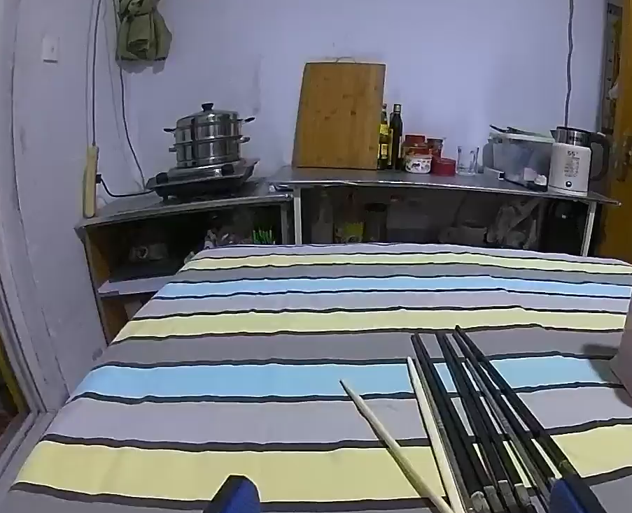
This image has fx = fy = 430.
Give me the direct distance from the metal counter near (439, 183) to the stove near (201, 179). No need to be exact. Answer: About 0.7 m
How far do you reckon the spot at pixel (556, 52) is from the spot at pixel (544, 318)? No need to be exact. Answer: About 1.7 m
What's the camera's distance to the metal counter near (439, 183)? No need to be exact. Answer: About 1.3 m
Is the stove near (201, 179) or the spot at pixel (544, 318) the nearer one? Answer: The spot at pixel (544, 318)
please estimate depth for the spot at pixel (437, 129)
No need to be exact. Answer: About 1.7 m
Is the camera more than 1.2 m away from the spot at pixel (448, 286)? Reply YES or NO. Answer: NO
